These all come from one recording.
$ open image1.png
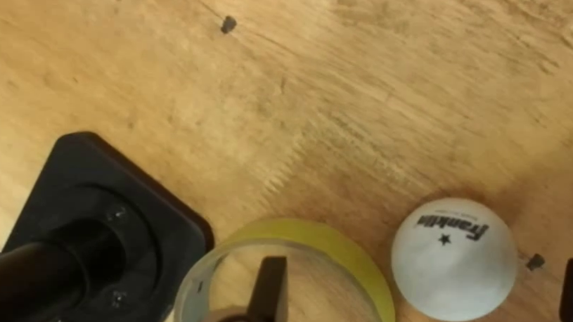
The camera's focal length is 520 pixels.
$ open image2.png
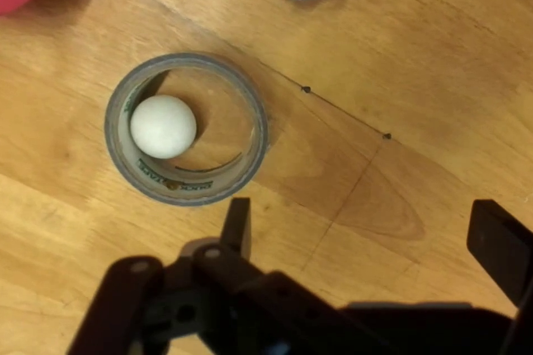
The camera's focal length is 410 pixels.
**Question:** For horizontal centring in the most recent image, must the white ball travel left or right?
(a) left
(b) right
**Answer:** b

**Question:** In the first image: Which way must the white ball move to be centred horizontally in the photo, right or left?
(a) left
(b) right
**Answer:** a

